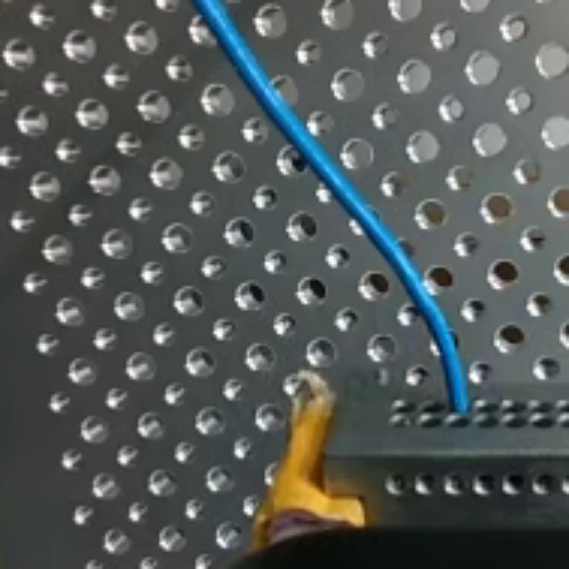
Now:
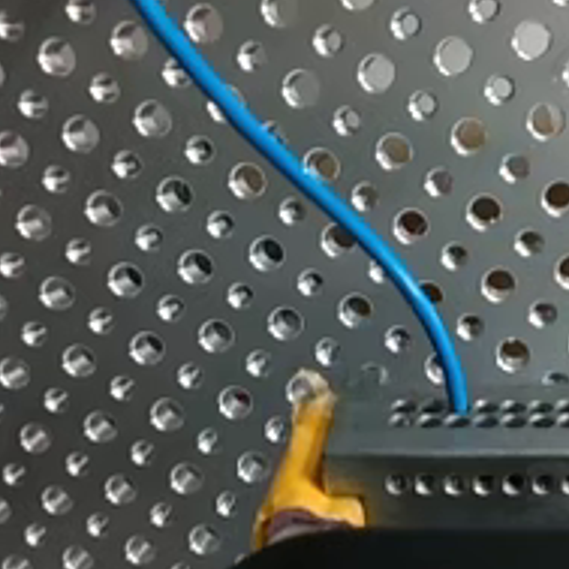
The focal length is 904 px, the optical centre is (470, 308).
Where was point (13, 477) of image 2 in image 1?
[127, 458]
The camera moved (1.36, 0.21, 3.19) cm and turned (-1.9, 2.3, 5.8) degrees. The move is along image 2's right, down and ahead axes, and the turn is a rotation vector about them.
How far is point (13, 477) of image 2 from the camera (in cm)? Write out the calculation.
Match in image 1: (127, 458)
Lens distortion: small
Without the rotation = (127, 458) rotated by (1.9, -2.3, -5.8) degrees = (103, 466)
Parallax in x = 103 - 13 = 90 px
Pixels from centre = 103 - 470 = -367 px
Depth = (focal length * move right - pixels from centre * move ahead) / parallax = (904 * 1.36 - (-367) * 3.19) / 90 = (1229.44 - (-1170.73)) / 90 = 2400.17 / 90 = 26.7 cm
